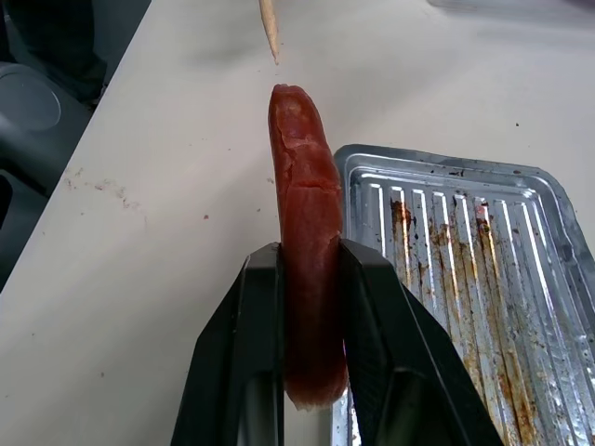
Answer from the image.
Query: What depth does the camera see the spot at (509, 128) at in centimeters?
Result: 25.0 centimeters
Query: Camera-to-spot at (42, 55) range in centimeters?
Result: 84.5 centimeters
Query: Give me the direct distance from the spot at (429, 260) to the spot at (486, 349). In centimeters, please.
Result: 5.1 centimeters
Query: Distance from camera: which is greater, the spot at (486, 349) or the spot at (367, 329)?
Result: The spot at (486, 349)
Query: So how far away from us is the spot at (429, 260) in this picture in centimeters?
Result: 19.4 centimeters
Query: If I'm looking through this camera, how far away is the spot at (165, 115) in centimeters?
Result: 21.3 centimeters
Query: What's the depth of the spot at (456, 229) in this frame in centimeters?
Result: 20.5 centimeters
